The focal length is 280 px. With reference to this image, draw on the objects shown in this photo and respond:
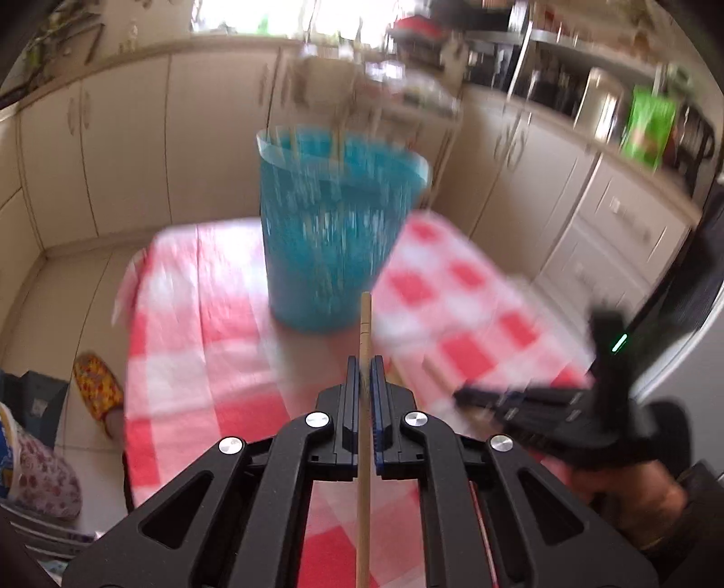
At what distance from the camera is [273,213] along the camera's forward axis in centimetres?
18.7

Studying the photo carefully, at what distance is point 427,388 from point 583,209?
2.498 feet

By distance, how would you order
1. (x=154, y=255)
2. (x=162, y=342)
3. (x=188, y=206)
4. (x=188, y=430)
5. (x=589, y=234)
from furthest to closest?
(x=188, y=206), (x=589, y=234), (x=154, y=255), (x=162, y=342), (x=188, y=430)

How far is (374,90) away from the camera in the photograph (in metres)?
0.646

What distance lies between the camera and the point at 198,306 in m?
0.245

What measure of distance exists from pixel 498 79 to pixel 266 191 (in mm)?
1308

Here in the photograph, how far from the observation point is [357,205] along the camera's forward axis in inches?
6.56

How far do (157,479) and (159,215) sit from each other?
1.059 metres

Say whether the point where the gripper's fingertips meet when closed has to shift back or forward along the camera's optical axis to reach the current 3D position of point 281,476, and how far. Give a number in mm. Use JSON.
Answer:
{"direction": "back", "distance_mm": 79}

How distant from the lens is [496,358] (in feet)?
0.939

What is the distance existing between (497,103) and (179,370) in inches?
46.13

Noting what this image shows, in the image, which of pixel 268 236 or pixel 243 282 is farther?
pixel 243 282

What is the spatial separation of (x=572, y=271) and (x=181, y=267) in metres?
0.936

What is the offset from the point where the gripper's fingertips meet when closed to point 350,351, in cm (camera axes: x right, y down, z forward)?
(-0.9, 1.9, 12.5)

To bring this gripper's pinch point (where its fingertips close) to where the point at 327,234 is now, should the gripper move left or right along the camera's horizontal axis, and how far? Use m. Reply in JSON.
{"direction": "left", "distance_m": 0.022}

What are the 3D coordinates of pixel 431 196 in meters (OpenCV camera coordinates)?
(0.275, -0.377, 1.006)

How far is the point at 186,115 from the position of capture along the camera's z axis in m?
0.645

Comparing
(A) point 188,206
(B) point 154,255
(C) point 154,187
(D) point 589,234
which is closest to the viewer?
(B) point 154,255

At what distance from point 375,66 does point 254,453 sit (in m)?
1.008

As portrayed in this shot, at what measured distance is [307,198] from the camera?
0.538ft

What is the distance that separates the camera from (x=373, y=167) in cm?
24.6

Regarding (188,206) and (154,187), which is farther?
(188,206)

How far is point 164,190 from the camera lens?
788 millimetres

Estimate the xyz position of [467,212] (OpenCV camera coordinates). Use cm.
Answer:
(43.3, -33.1, 104.0)

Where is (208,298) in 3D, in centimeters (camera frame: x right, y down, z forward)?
(-15.5, 0.5, 25.5)

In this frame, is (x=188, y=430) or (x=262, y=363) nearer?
(x=188, y=430)

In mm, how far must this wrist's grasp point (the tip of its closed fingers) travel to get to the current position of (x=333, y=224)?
93
